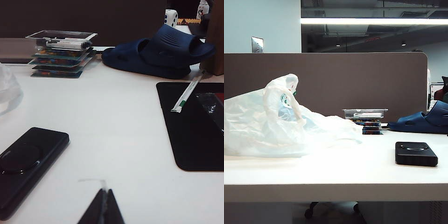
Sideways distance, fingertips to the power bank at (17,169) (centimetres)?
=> left by 12.8
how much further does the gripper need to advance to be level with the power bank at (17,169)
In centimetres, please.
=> 12.3
